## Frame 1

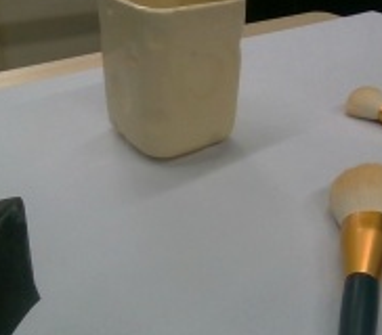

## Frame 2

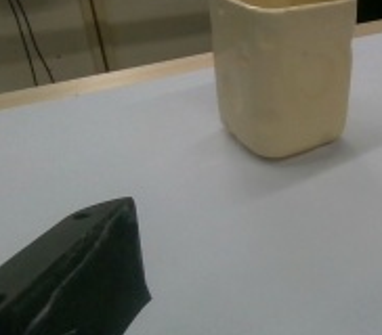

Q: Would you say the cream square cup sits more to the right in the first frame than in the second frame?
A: no
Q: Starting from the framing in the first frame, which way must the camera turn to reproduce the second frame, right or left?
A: left
